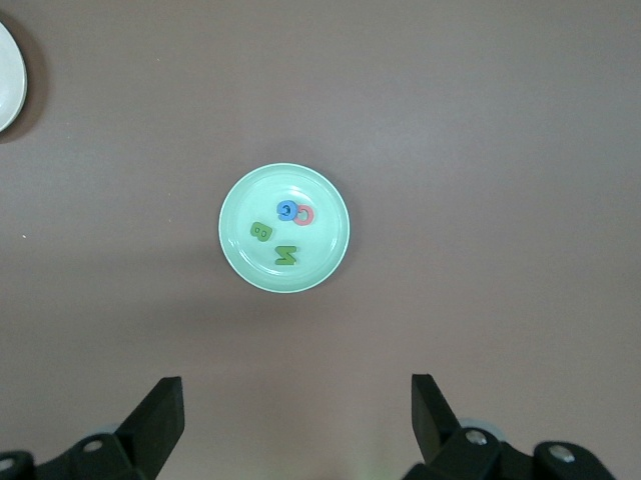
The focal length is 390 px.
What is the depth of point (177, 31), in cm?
57.0
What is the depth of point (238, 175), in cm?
60.1
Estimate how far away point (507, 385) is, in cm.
64.7
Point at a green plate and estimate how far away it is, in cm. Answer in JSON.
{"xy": [283, 224], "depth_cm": 60.8}
